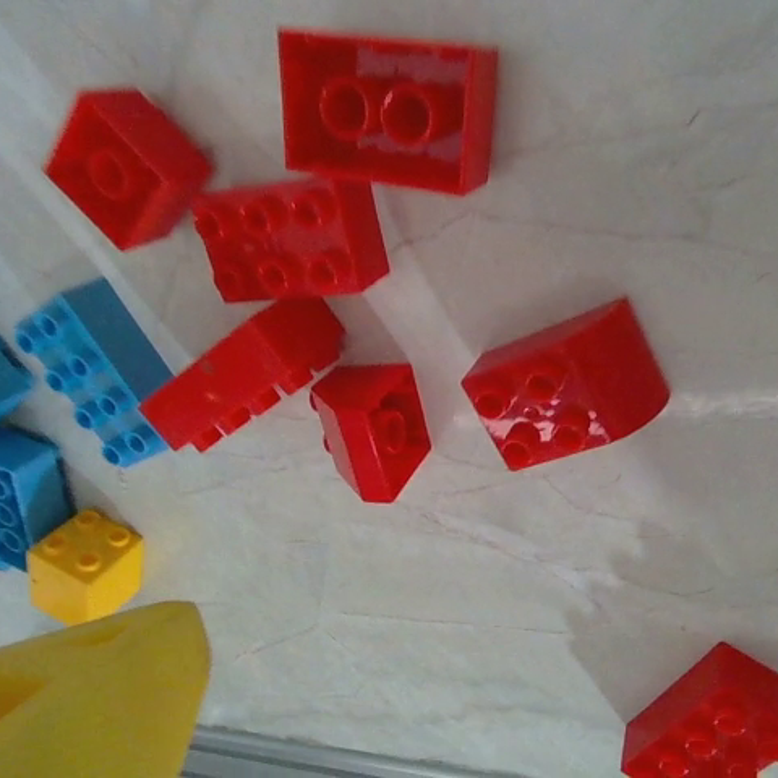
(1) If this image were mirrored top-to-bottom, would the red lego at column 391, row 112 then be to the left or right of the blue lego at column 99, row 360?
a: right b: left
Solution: a: right
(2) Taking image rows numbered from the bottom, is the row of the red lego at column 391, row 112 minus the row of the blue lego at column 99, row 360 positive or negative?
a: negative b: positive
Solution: b: positive
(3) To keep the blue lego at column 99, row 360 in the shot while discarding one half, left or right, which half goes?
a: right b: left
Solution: a: right
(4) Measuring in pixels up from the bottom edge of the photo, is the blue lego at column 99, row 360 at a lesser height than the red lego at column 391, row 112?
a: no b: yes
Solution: b: yes
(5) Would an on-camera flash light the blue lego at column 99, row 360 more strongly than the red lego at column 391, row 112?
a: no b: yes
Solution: a: no
